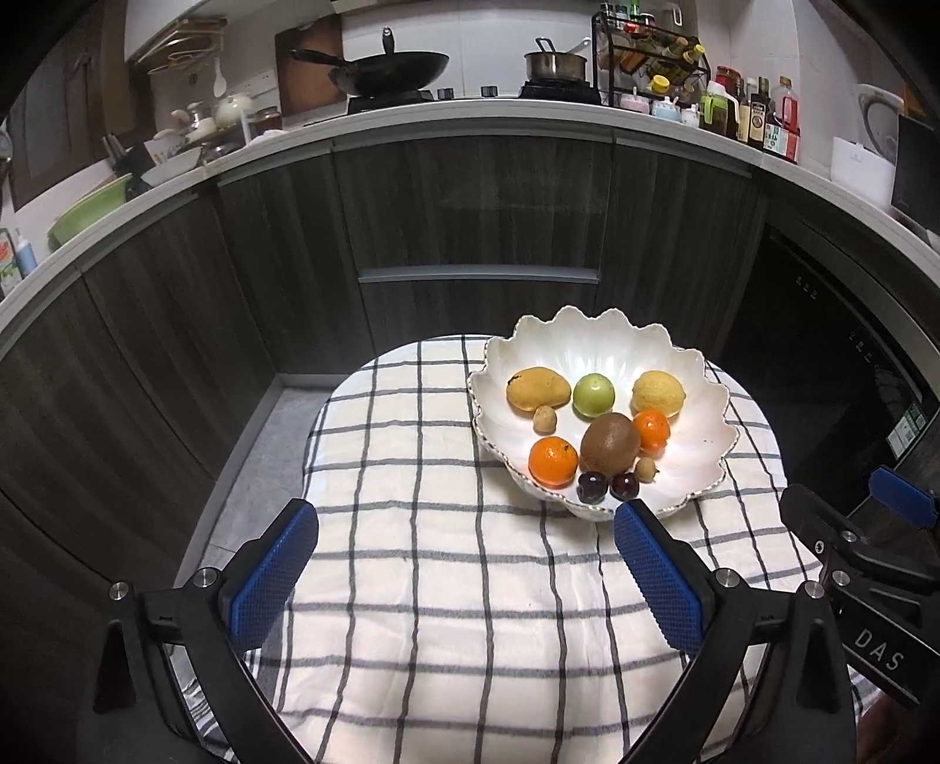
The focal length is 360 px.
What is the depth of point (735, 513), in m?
0.294
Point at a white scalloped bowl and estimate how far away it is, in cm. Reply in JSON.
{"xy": [694, 365], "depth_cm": 37.1}
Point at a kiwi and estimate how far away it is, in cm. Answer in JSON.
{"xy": [610, 444], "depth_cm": 31.4}
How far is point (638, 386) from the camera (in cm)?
37.0
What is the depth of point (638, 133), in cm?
52.9
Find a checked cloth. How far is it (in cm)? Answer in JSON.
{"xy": [423, 588], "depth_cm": 27.8}
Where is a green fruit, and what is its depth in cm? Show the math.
Pixel: (594, 395)
Opposite edges: (572, 406), (613, 385)
Size in pixels = √((613 − 572)² + (406 − 385)²) = 46 px
True size ≈ 5.0 cm
Depth = focal length × true size ÷ size in pixels = 360 × 5.0 ÷ 46 = 39.1 cm
